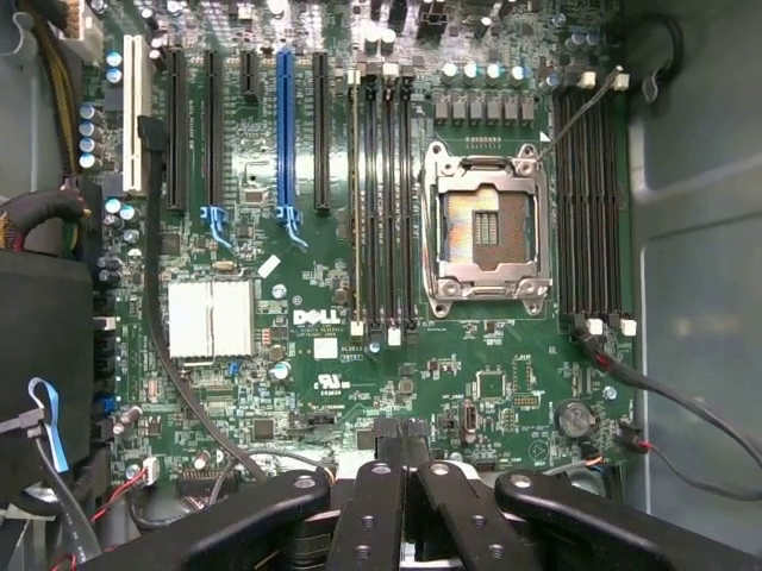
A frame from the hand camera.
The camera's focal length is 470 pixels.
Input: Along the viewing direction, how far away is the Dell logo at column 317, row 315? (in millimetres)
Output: Somewhere near 270 millimetres.
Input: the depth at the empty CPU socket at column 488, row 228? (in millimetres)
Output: That's 277 millimetres.
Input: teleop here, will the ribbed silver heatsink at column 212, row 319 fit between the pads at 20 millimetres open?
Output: No
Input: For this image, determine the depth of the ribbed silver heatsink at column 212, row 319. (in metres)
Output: The camera is 0.257 metres from the ribbed silver heatsink at column 212, row 319.
